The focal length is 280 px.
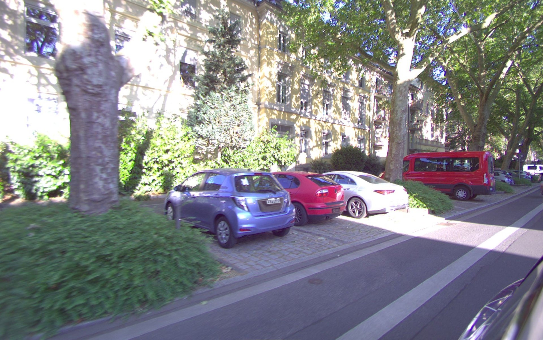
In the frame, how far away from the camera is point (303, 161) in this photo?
78.4ft

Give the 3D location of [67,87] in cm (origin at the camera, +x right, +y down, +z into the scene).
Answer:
(-286, -109, 400)

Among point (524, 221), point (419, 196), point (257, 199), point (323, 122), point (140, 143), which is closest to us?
point (257, 199)

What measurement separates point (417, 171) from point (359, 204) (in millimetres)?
9068

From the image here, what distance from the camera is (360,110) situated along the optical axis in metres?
30.4

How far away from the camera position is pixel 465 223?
8142 mm

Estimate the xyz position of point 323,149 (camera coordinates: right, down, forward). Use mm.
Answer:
(5182, -1572, 26152)

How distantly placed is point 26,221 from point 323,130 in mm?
23932

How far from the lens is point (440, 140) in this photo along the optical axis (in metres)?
47.2

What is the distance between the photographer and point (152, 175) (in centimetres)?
1164

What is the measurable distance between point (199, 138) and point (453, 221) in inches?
420

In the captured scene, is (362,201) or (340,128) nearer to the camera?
(362,201)

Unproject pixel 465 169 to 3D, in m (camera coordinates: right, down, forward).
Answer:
(9.94, 0.12, 14.16)

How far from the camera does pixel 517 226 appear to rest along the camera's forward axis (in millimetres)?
7386

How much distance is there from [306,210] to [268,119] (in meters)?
13.7

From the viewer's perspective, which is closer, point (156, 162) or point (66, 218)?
point (66, 218)

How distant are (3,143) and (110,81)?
25.5 feet

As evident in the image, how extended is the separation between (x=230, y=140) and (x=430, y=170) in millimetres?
10980

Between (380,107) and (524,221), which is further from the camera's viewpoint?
(380,107)

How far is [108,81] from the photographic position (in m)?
4.23

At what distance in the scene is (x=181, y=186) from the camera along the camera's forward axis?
6.88 metres

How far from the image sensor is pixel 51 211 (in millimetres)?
4220

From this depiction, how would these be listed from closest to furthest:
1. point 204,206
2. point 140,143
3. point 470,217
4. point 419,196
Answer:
point 204,206, point 470,217, point 419,196, point 140,143
